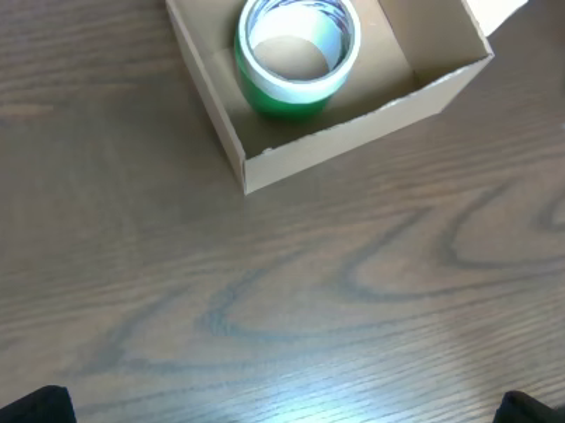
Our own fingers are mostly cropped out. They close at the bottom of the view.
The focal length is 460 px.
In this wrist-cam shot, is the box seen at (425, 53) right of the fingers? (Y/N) Y.
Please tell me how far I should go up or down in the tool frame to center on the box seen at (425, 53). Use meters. Go 0.055m up.
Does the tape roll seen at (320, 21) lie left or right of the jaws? Hmm, right.
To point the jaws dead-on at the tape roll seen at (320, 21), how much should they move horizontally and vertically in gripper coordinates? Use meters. It's 0.032m to the right and 0.079m up.
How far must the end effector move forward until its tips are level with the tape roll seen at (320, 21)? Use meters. About 0.338m.
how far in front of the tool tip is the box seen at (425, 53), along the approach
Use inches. Roughly 13.8in.
